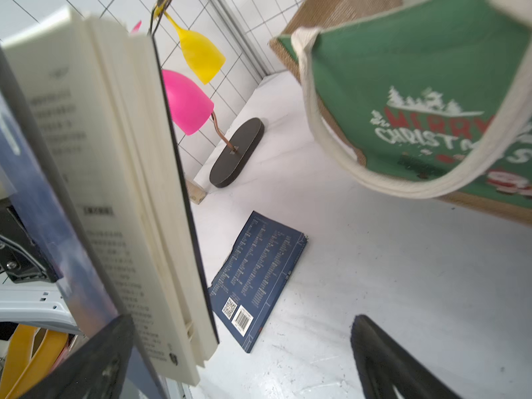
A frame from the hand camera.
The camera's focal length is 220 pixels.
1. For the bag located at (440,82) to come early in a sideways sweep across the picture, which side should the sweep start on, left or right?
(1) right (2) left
(1)
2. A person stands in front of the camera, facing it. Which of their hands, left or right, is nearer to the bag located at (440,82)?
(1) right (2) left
(2)
